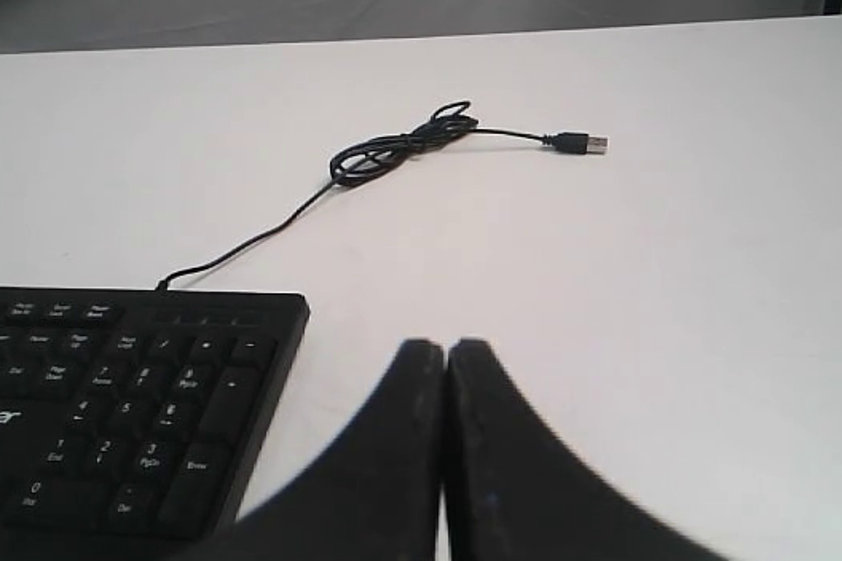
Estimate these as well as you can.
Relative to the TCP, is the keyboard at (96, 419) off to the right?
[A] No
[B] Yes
[A] No
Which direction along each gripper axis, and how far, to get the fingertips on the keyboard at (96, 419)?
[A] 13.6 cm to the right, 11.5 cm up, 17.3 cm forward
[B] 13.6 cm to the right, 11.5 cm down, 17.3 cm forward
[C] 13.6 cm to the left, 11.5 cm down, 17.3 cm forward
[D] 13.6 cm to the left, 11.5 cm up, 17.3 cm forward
[C] 13.6 cm to the left, 11.5 cm down, 17.3 cm forward
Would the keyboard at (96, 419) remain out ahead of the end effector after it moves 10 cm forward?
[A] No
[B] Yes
[B] Yes
